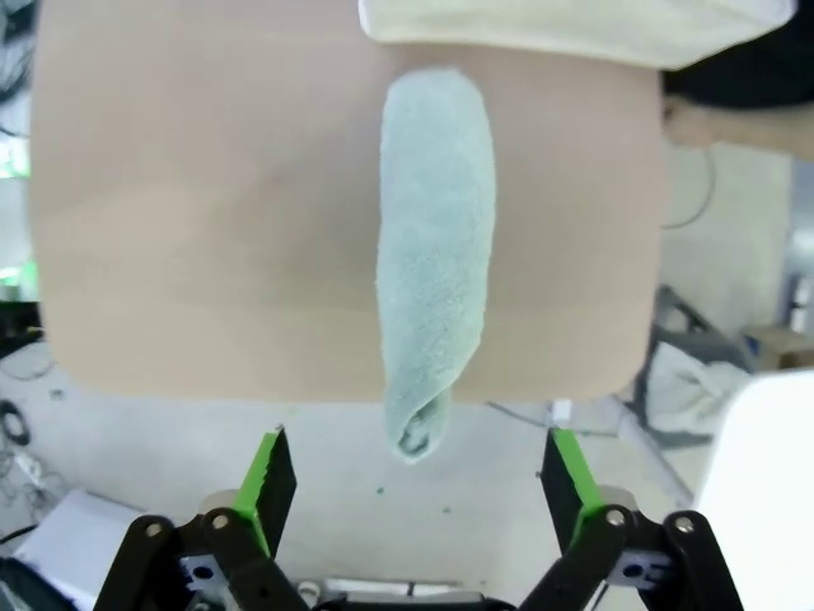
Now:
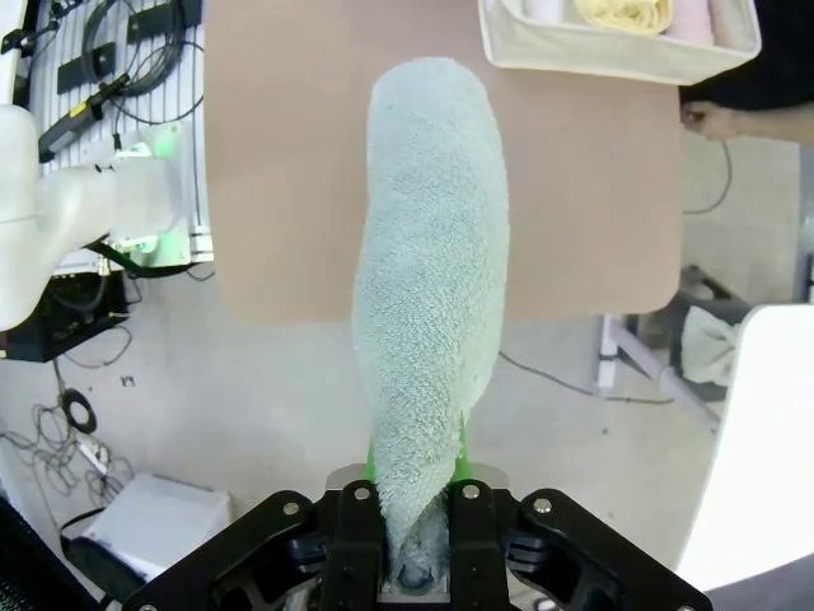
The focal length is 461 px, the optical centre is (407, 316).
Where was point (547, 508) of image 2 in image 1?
on the gripper
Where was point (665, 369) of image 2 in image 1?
[626, 417]
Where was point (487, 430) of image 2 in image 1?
[429, 462]
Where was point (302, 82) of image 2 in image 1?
[122, 78]
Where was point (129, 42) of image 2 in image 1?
[2, 40]
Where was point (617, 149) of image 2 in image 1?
[563, 160]
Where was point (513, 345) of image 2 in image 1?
hidden
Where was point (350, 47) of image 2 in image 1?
[181, 26]
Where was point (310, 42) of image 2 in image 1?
[137, 25]
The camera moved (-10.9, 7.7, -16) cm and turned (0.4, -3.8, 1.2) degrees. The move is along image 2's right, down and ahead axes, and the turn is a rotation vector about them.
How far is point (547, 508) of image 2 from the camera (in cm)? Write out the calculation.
Same point in image 1: it moves with the camera, so can't triangulate
Depth ≈ 9.7 cm
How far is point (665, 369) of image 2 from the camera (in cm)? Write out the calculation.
Same point in image 1: (626, 417)
Lens distortion: too large to triangulate
Depth ≈ 100.3 cm
